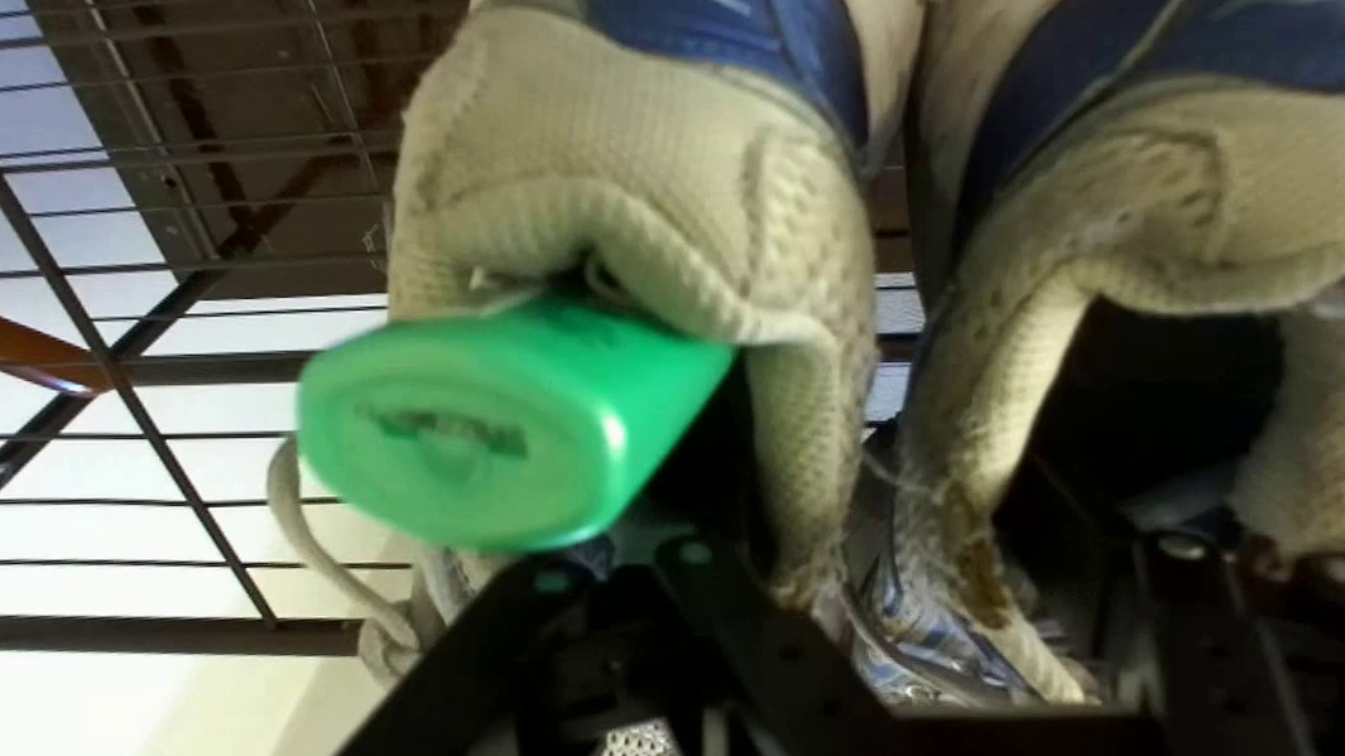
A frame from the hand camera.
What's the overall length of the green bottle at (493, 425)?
48 millimetres.

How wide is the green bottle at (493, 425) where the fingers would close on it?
28 millimetres.

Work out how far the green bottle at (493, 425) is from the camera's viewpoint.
101 millimetres.

